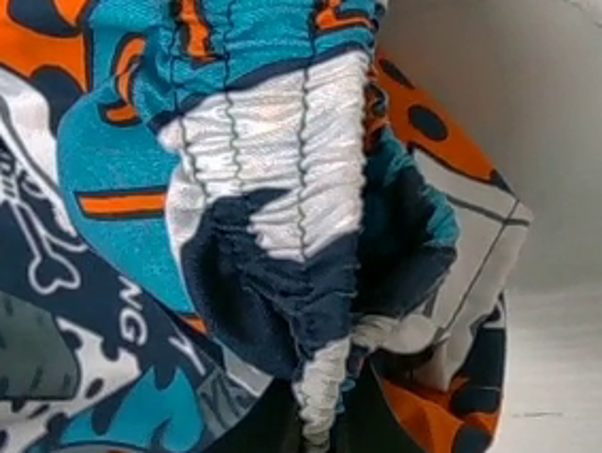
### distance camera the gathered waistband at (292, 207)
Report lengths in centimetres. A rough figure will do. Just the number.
12

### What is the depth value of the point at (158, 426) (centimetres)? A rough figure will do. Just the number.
30

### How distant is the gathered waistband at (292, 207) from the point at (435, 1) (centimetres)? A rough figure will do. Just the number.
14

